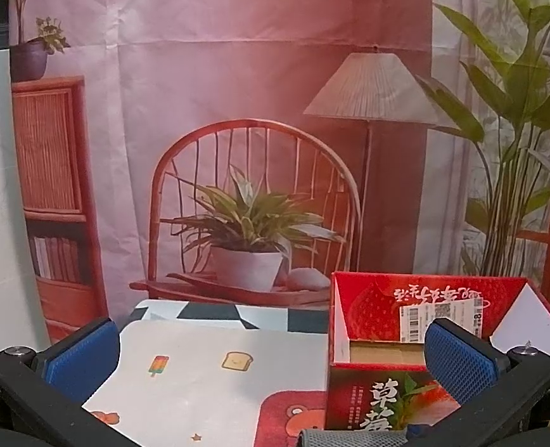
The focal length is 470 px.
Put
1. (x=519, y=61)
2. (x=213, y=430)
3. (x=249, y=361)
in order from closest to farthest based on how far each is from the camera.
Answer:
(x=213, y=430) < (x=249, y=361) < (x=519, y=61)

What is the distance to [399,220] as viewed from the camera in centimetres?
87.1

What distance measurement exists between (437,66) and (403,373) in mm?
555

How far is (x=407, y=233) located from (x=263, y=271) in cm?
28.9

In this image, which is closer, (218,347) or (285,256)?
(218,347)

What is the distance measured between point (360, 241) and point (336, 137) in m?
0.20

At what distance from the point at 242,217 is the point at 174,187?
0.470 ft

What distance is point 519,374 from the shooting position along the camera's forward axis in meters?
0.08

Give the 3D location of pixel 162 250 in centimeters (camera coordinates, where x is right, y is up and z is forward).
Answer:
(-22.8, -5.6, 94.4)

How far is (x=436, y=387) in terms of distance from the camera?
450mm

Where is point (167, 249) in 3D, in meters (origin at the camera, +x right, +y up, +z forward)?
(-0.217, -0.053, 0.941)

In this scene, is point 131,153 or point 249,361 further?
point 131,153

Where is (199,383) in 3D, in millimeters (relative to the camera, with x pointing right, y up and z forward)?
(-104, -220, 621)

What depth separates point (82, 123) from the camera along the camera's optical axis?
87.7 centimetres

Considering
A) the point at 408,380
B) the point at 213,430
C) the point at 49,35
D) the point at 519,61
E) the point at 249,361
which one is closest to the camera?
the point at 408,380

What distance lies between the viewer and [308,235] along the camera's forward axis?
0.90m

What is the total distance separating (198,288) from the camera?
0.96 metres

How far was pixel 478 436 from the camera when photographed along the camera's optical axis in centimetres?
6.6

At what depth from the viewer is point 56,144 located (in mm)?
899

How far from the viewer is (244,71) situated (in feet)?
2.66

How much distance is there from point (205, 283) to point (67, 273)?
32.9cm

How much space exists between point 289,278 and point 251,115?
12.63 inches

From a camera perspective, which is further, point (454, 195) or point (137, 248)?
point (137, 248)
